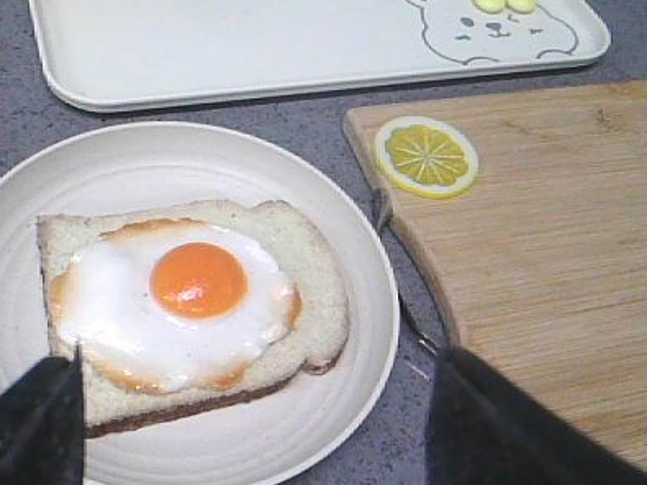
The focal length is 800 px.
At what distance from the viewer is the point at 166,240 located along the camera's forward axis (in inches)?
14.29

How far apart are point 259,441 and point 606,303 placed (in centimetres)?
18.7

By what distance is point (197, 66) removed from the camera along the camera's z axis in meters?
0.480

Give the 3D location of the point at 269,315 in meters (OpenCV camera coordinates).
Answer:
(-0.024, 0.032, 0.354)

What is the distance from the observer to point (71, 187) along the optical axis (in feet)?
1.280

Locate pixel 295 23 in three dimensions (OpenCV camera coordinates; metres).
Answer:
(-0.018, -0.144, 0.527)

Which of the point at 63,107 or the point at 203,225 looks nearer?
the point at 203,225

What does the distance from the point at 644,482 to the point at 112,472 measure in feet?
0.846

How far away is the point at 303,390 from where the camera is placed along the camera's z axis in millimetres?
356

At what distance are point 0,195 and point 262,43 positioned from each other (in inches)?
8.28

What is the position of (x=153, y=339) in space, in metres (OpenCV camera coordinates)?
(-0.071, 0.041, 0.331)

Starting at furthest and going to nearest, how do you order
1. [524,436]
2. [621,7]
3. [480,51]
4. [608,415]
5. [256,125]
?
1. [621,7]
2. [480,51]
3. [256,125]
4. [608,415]
5. [524,436]

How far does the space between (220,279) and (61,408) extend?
0.254 meters

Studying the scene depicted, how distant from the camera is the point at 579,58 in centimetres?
54.7

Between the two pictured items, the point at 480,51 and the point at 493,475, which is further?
the point at 480,51

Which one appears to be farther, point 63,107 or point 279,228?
point 63,107

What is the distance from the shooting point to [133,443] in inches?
12.74

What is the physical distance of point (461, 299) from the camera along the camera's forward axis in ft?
1.284

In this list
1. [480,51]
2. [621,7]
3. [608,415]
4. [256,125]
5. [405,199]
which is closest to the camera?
[608,415]

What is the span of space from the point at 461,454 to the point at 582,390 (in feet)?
0.948

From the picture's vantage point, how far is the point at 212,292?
34.8cm

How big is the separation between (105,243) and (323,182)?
0.114m

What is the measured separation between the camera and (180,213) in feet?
1.248
